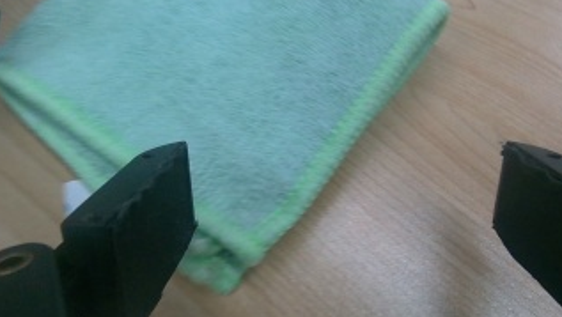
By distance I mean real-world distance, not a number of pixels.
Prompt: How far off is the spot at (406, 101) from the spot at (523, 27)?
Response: Roughly 6.1 centimeters.

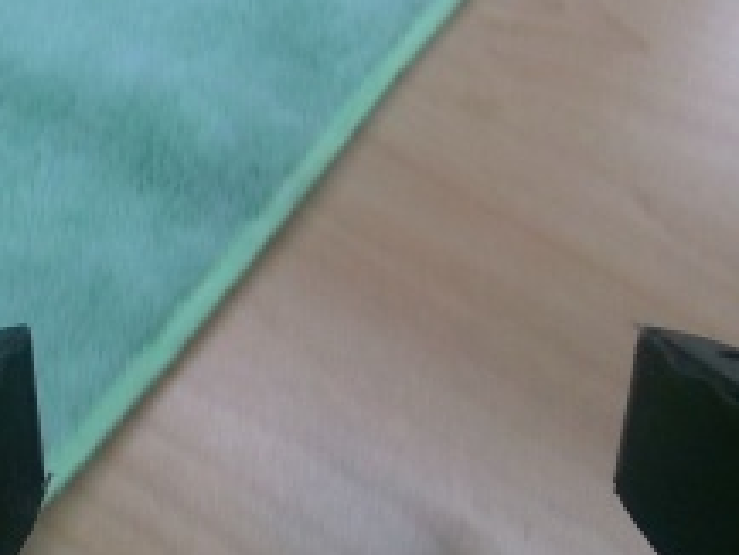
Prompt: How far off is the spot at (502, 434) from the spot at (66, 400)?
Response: Roughly 9.0 centimeters.

